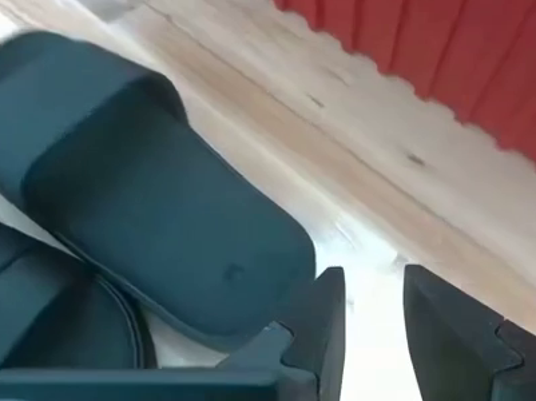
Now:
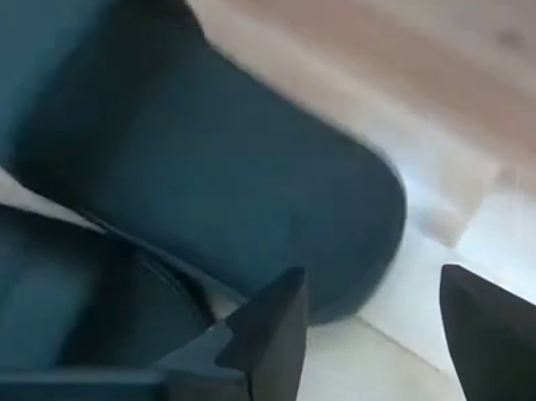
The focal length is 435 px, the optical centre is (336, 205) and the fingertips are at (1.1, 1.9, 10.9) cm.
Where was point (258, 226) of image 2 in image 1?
[196, 268]
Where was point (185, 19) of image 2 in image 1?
[177, 109]
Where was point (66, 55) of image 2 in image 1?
[80, 120]
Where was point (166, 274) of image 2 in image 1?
[118, 295]
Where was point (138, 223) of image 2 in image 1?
[108, 254]
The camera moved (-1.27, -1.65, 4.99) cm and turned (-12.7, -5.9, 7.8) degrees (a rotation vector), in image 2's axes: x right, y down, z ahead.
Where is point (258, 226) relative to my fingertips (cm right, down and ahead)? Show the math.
In image 1: (196, 268)
Lens distortion: small
With the camera's turn undone = (196, 268) rotated by (12.7, 5.9, -7.8) degrees = (248, 186)
Shift in y = 186 − 226 = -40 px
Pixels from centre = 186 − 205 = -19 px
Depth = (focal length × move down − pixels from centre × move ahead) ÷ shift = (435 × (-1.65) − (-19) × 4.99) ÷ (-40) = (-717.75 − (-94.81)) ÷ (-40) = -622.94 ÷ (-40) = 15.6 cm
Right of the camera = (x − centre x) × depth ÷ focal length = (258 − 336) × 15.6 ÷ 435 = -2.8 cm
Down from the camera = (y − centre y) × depth ÷ focal length = (226 − 205) × 15.6 ÷ 435 = 0.8 cm
Offset = (right, down, depth) − fingertips = (-2.8, 0.8, 15.6) − (1.1, 1.9, 10.9) = (-3.9, -1.1, 4.7) cm
Is that point where the fingertips would close? no
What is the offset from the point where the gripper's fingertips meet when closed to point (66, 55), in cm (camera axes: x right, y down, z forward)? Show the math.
In image 1: (80, 120)
Lens distortion: small
With the camera's turn undone = (80, 120) rotated by (12.7, 5.9, -7.8) degrees = (108, 56)
Shift in x = 108 − 66 = 42 px
Pixels from centre = 108 − 336 = -228 px
Depth = (focal length × move right − pixels from centre × move ahead) ÷ shift = (435 × (-1.27) − (-228) × 4.99) ÷ 42 = (-552.45 − (-1137.72)) ÷ 42 = 585.27 ÷ 42 = 13.9 cm
Right of the camera = (x − centre x) × depth ÷ focal length = (66 − 336) × 13.9 ÷ 435 = -8.6 cm
Down from the camera = (y − centre y) × depth ÷ focal length = (55 − 205) × 13.9 ÷ 435 = -4.8 cm
Offset = (right, down, depth) − fingertips = (-8.6, -4.8, 13.9) − (1.1, 1.9, 10.9) = (-9.7, -6.7, 3.0) cm
Is that point where the fingertips would close? no
